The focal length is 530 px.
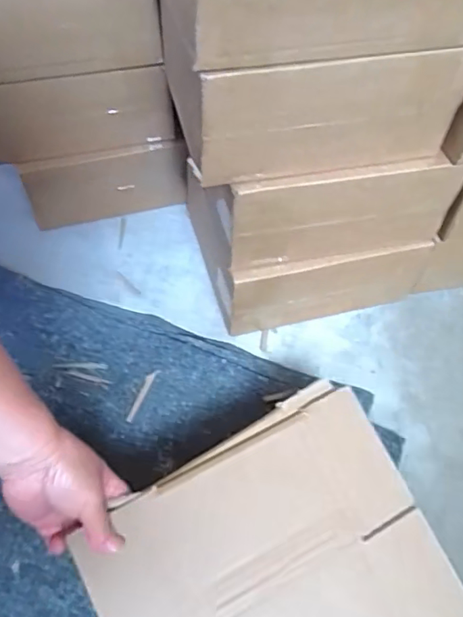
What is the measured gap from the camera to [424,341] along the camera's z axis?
0.745 meters

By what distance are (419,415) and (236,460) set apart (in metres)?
0.274

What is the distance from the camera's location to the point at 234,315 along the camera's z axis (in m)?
0.676

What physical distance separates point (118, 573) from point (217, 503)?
102mm

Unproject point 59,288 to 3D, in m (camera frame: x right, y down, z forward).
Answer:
(-0.253, -0.036, 0.755)

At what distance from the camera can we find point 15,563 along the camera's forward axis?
22.31 inches

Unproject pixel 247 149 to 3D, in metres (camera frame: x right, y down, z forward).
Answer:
(0.013, -0.158, 0.495)

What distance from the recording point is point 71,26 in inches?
22.62

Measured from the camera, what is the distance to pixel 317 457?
0.554 meters

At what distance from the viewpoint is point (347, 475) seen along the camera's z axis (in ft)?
1.817

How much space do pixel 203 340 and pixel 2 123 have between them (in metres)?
0.395

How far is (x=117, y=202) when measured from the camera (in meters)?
0.806

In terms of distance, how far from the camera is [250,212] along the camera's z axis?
550 mm

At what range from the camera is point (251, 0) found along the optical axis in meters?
0.376

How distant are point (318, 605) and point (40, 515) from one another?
0.256 meters

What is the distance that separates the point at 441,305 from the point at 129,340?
0.432 metres

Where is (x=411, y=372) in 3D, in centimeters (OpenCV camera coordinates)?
(22.5, 7.2, 72.3)

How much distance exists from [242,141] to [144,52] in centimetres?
24.4
